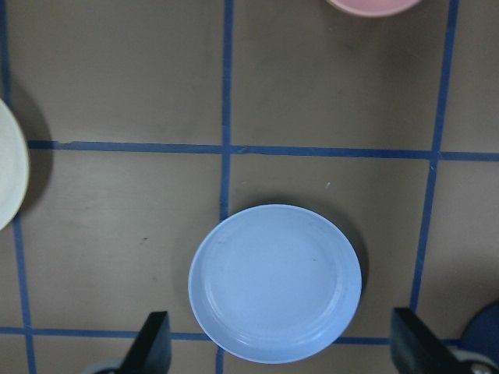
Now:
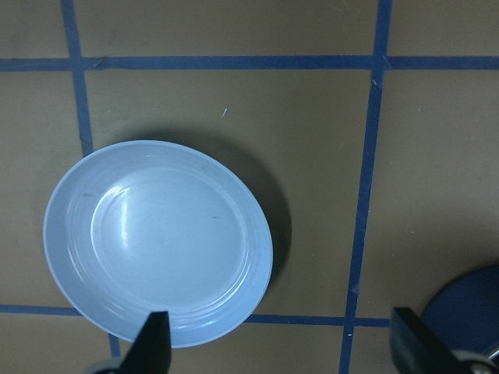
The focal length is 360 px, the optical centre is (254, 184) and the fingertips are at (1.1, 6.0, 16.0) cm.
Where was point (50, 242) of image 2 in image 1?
[192, 279]
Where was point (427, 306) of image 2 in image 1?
[466, 328]
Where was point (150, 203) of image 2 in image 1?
[266, 249]
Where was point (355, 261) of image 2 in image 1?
[414, 293]
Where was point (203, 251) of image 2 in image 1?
[303, 286]
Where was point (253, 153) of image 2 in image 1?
[345, 214]
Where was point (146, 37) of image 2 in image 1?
[279, 134]
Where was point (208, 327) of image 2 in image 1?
[303, 347]
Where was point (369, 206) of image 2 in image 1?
[425, 252]
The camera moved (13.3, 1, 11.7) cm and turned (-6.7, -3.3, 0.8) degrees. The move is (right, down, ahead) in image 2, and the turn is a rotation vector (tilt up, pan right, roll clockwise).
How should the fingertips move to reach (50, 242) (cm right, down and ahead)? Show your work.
Match in image 1: (192, 279)
Lens distortion: small
With the camera's turn undone = (192, 279) rotated by (6.7, 3.3, -0.8) degrees = (215, 235)
Parallax in x = 215 - 50 = 165 px
Pixels from centre = 215 - 254 = -39 px
Depth = (focal length · move right - pixels from centre · move ahead) / parallax = (360 · 13.3 - (-39) · 11.7) / 165 = (4788 - (-456.3)) / 165 = 5244.3 / 165 = 31.8 cm
Right of the camera = (x - centre x) · depth / focal length = (50 - 254) · 31.8 / 360 = -18.0 cm
Down from the camera = (y - centre y) · depth / focal length = (242 - 184) · 31.8 / 360 = 5.1 cm
From the fingertips = (right, down, depth) - fingertips = (-18.0, 5.1, 31.8) - (1.1, 6.0, 16.0) = (-19.1, -0.9, 15.8) cm
Is that point where the fingertips would close? no
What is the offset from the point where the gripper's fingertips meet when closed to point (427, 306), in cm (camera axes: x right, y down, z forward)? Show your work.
Match in image 1: (466, 328)
Lens distortion: small
With the camera's turn undone = (466, 328) rotated by (6.7, 3.3, -0.8) degrees = (488, 282)
Parallax in x = 488 - 427 = 61 px
Pixels from centre = 488 - 254 = 234 px
Depth = (focal length · move right - pixels from centre · move ahead) / parallax = (360 · 13.3 - 234 · 11.7) / 61 = (4788 - 2737.8) / 61 = 2050.2 / 61 = 33.6 cm
Right of the camera = (x - centre x) · depth / focal length = (427 - 254) · 33.6 / 360 = 16.1 cm
Down from the camera = (y - centre y) · depth / focal length = (306 - 184) · 33.6 / 360 = 11.4 cm
From the fingertips = (right, down, depth) - fingertips = (16.1, 11.4, 33.6) - (1.1, 6.0, 16.0) = (15.0, 5.4, 17.6) cm
Is that point where the fingertips would close? no
